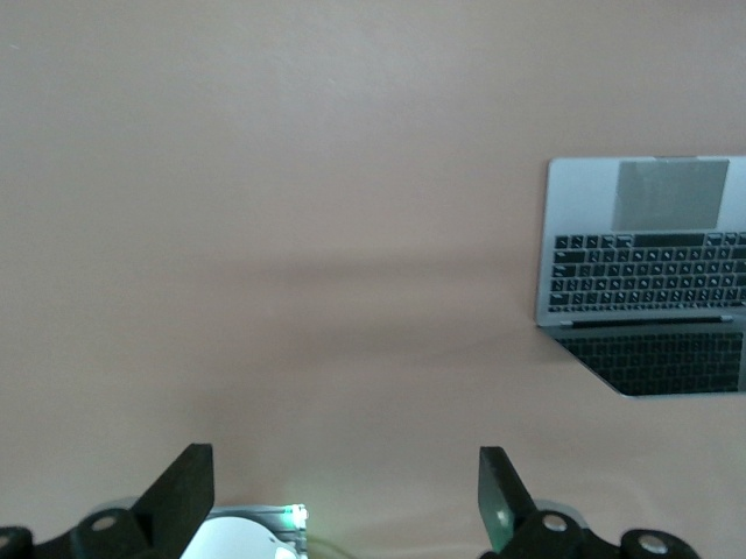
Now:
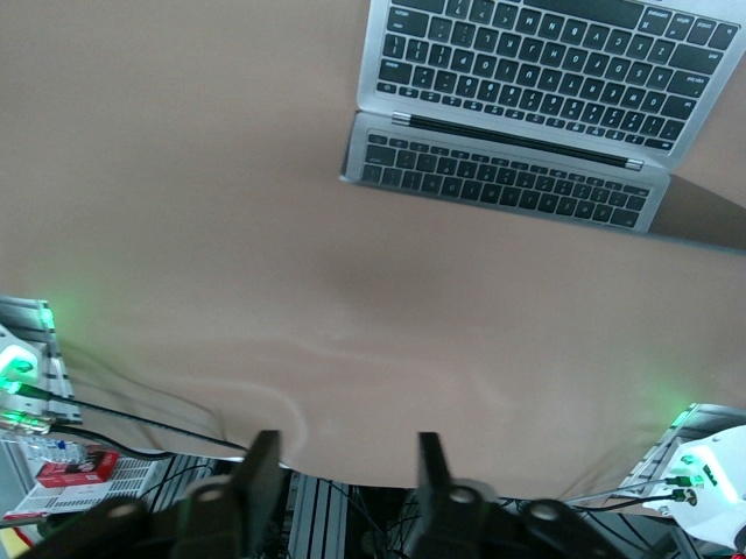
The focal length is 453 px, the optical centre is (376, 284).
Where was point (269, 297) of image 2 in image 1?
[479, 468]
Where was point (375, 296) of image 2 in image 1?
[560, 450]
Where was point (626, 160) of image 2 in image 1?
[720, 317]
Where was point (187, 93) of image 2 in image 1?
[425, 339]
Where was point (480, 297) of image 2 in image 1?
[638, 434]
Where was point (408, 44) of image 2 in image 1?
[566, 282]
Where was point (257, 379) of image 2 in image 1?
[467, 541]
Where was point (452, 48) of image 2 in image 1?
[594, 279]
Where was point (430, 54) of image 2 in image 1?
[580, 285]
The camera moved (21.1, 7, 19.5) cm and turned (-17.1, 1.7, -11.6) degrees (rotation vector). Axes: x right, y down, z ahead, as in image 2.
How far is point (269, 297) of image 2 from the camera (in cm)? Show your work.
In image 1: (479, 468)
Lens distortion: small
With the camera's turn undone = (479, 468) rotated by (17.1, -1.7, 11.6) degrees = (435, 338)
Parallax in x = 435 − 269 = 166 px
Pixels from centre = 435 − 376 = 59 px
Depth = (focal length × move right − pixels from centre × move ahead) / parallax = (453 × 21.1 − 59 × 19.5) / 166 = (9558.3 − 1150.5) / 166 = 8407.8 / 166 = 50.6 cm
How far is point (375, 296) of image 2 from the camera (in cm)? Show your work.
In image 1: (560, 450)
Lens distortion: small
With the camera's turn undone = (560, 450) rotated by (17.1, -1.7, 11.6) degrees = (511, 337)
Parallax in x = 511 − 375 = 136 px
Pixels from centre = 511 − 376 = 135 px
Depth = (focal length × move right − pixels from centre × move ahead) / parallax = (453 × 21.1 − 135 × 19.5) / 136 = (9558.3 − 2632.5) / 136 = 6925.8 / 136 = 50.9 cm
